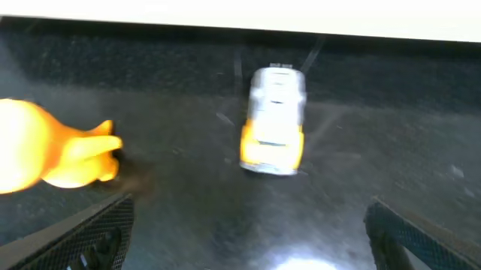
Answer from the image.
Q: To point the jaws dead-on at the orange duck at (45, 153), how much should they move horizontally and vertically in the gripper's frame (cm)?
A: The gripper should go 15.9 cm left and 2.5 cm down.
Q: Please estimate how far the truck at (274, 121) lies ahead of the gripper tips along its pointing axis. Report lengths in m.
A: Still 0.146 m.
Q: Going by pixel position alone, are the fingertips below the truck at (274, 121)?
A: Yes.
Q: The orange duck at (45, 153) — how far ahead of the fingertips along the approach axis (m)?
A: 0.087 m ahead.
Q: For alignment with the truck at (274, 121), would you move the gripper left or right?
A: I'd say right.
